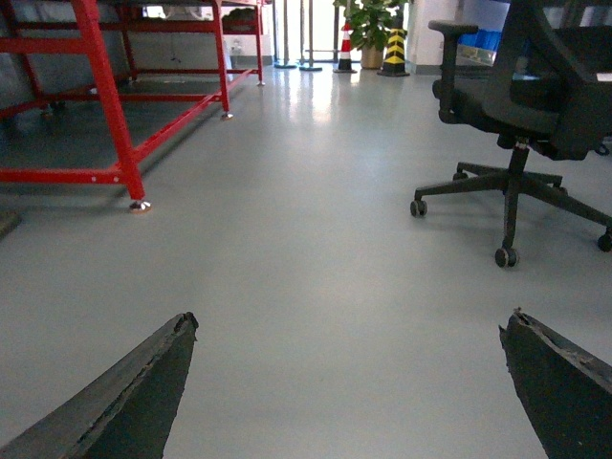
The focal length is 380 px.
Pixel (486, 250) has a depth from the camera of 1.211 meters.
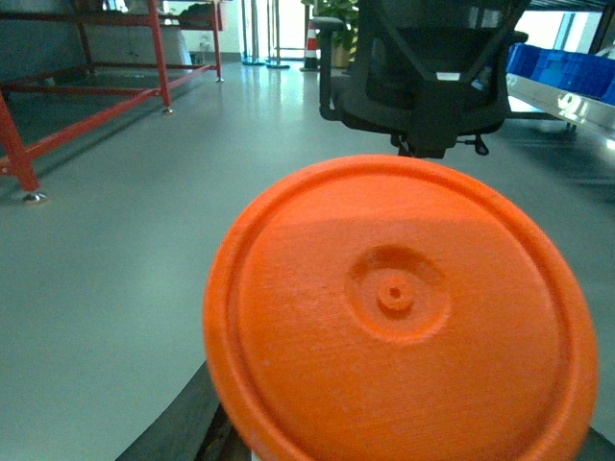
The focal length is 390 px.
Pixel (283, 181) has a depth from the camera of 0.069 meters.
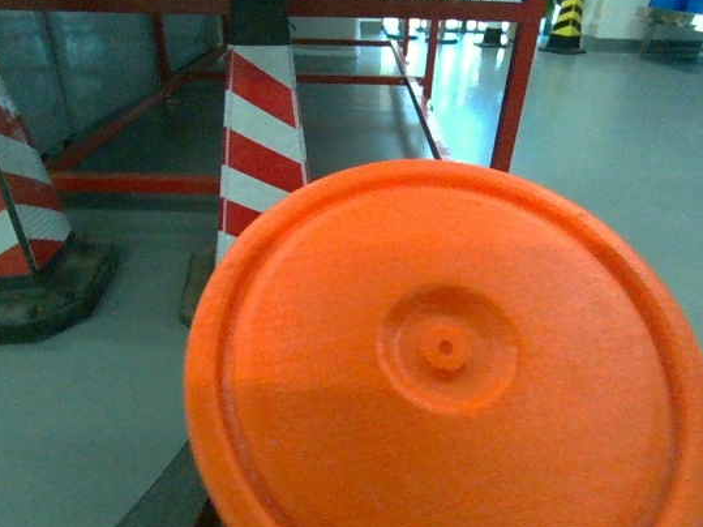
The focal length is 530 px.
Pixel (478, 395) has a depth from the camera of 0.072 meters.
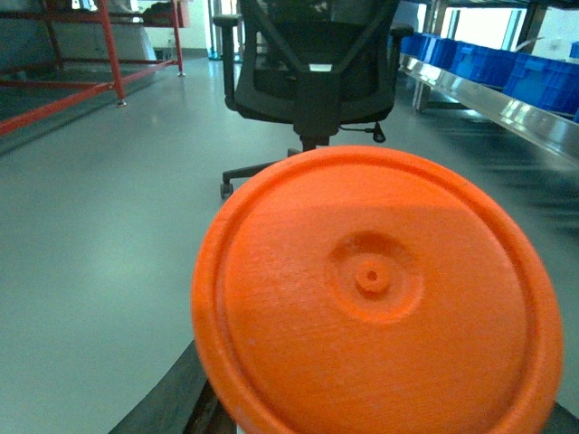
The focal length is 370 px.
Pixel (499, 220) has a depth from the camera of 0.066 meters.
